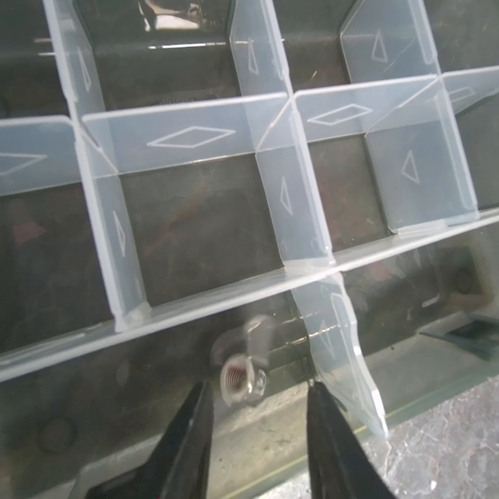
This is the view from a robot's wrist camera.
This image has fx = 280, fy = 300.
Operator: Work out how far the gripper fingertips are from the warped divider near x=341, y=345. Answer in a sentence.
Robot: The straight-line distance between the gripper tips and the warped divider near x=341, y=345 is 4.0 centimetres.
